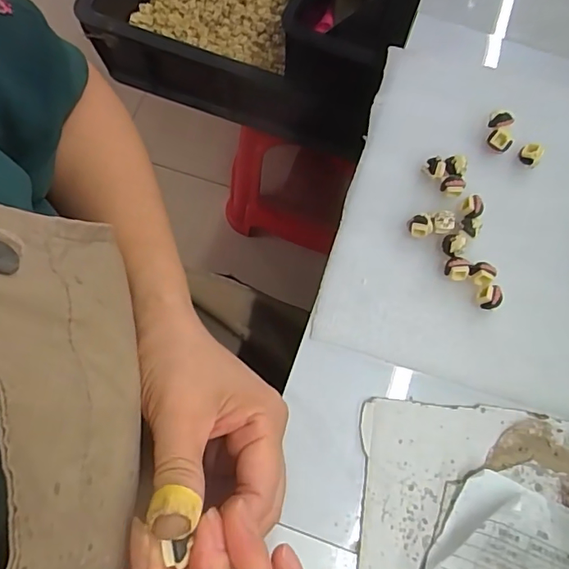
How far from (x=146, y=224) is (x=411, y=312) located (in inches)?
7.05

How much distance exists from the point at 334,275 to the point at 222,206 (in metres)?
0.964

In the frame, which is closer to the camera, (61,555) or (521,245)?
(61,555)

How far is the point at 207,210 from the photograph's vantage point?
1274mm

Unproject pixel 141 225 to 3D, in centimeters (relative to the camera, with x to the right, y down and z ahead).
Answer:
(-8.3, -3.4, 29.1)

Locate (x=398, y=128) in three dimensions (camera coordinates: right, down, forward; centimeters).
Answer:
(8.6, -11.8, 37.8)

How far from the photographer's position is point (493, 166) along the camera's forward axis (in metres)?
0.370

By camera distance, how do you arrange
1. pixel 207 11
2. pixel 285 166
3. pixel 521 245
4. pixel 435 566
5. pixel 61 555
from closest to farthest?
pixel 61 555
pixel 435 566
pixel 521 245
pixel 207 11
pixel 285 166

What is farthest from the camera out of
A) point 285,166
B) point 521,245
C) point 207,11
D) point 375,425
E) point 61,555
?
point 285,166

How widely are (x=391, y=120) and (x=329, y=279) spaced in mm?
138

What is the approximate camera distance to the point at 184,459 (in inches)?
8.28

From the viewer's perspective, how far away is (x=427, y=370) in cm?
32.5

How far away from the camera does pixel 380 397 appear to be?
1.040ft

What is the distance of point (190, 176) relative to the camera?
122.8cm

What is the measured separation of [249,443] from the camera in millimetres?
224

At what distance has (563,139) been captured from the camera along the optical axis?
0.384 metres

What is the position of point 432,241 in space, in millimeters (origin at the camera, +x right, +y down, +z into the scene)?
(103, -30, 348)

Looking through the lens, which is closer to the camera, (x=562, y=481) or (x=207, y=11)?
(x=562, y=481)

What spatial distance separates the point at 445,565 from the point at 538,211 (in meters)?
0.243

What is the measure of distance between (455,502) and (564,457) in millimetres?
76

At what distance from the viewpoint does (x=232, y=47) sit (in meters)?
0.759

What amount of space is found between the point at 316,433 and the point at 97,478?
153 millimetres

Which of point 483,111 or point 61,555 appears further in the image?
point 483,111
